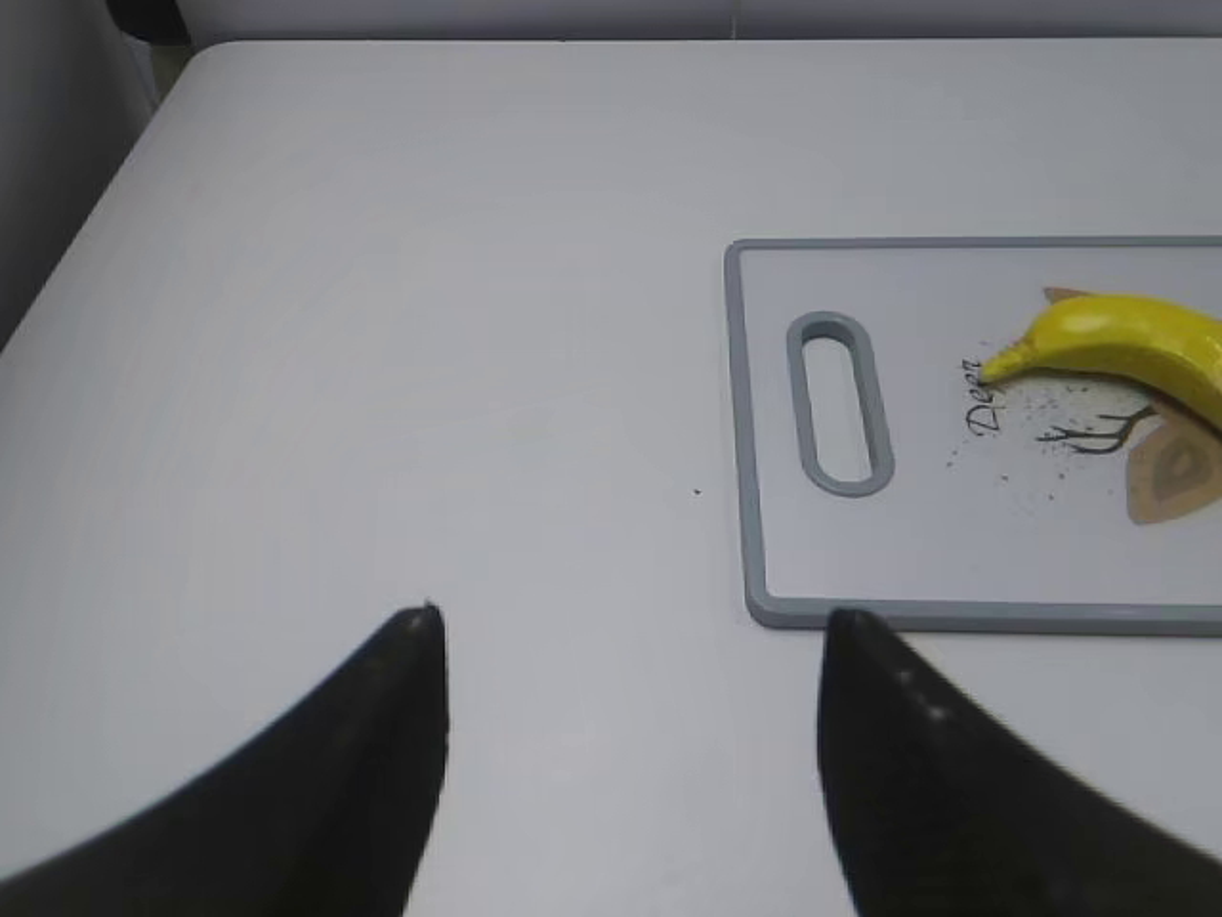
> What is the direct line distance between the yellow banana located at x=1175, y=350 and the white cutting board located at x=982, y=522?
11.8 cm
